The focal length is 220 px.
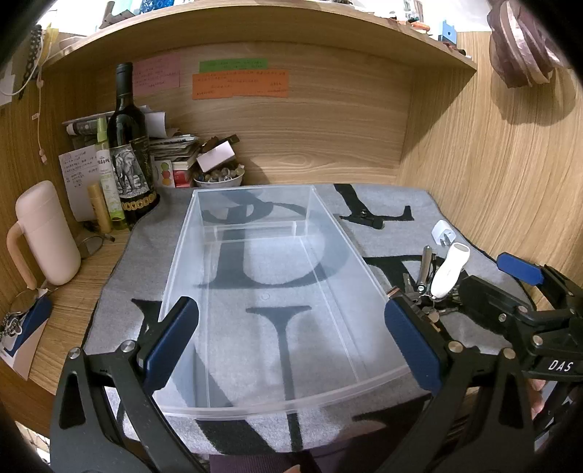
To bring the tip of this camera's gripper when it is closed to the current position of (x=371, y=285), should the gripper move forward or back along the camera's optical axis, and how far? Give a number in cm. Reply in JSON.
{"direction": "forward", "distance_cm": 3.7}

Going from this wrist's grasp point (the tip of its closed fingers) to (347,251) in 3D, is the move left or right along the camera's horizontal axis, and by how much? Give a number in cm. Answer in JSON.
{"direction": "right", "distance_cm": 5.3}

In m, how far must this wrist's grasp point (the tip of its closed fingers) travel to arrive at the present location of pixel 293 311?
0.102

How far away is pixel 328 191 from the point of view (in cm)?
46.9

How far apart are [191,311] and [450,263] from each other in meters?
0.309

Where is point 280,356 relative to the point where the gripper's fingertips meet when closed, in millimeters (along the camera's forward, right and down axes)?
(49, -10, 73)

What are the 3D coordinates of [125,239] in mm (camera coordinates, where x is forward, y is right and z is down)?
(315, -292, 7)

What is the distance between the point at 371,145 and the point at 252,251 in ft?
1.363

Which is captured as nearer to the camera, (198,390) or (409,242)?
(198,390)

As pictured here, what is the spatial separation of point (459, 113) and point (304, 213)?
383mm

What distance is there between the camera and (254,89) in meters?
0.397

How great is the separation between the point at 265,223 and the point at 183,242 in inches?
5.83

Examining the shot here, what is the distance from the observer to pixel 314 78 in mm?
401

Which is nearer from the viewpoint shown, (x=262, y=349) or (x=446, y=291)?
(x=262, y=349)

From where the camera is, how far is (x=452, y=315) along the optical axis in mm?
210

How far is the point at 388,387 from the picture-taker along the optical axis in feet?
0.489

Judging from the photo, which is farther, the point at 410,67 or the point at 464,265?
the point at 410,67

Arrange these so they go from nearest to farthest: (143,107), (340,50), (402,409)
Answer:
(402,409) → (143,107) → (340,50)

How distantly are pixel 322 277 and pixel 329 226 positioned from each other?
0.064 m

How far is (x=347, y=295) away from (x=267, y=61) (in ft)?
1.522

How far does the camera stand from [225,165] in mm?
433

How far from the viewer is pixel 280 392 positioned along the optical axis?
0.493ft

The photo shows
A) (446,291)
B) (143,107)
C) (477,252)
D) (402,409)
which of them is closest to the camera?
(402,409)

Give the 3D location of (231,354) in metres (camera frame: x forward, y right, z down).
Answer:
(0.176, -0.054, 0.107)

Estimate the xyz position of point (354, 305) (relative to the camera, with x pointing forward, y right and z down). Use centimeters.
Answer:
(19.8, 5.9, 6.6)

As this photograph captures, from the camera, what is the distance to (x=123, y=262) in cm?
25.1

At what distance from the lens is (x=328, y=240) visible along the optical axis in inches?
9.95
